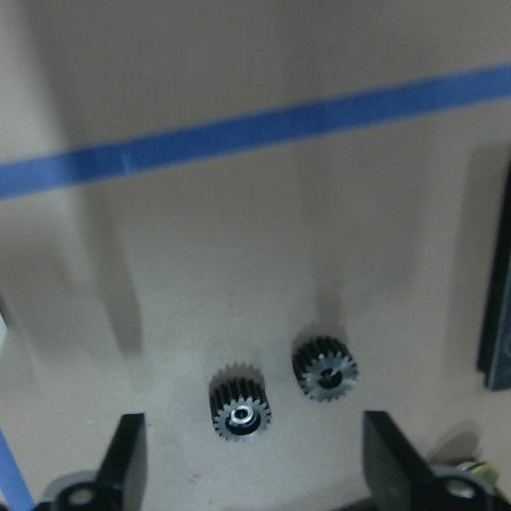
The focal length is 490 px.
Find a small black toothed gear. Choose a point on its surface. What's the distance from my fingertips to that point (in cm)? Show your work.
Where the fingertips would meet: at (252, 434), depth ≈ 16.0 cm
Small black toothed gear: at (324, 366), depth ≈ 17.2 cm
Forward = object depth − fingertip depth = 17.2 − 16.0 = 1.2 cm
Right of the fingertips ≈ 2.6 cm
Down from the fingertips ≈ -1.9 cm
Total distance = √(forward² + right² + down²) = √(1.2² + 2.6² + (-1.9)²) = 3.4 cm
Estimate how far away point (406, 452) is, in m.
0.125
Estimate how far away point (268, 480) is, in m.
0.205
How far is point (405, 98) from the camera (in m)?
0.151
